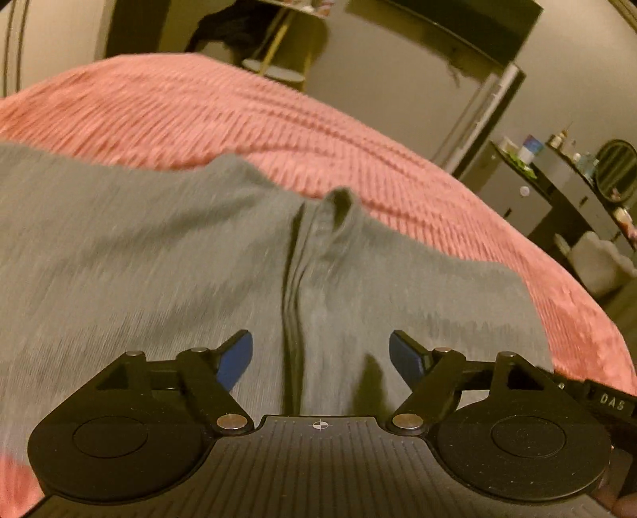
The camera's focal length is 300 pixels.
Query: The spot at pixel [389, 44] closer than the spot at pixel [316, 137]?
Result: No
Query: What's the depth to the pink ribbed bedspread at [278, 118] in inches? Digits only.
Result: 15.6
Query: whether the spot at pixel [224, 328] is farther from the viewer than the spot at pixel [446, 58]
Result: No
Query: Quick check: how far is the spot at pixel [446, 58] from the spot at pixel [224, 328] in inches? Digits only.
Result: 73.4
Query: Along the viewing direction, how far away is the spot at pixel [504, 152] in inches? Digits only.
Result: 51.2
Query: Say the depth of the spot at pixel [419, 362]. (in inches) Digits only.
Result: 4.1
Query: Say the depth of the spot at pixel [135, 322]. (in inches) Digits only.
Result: 4.7
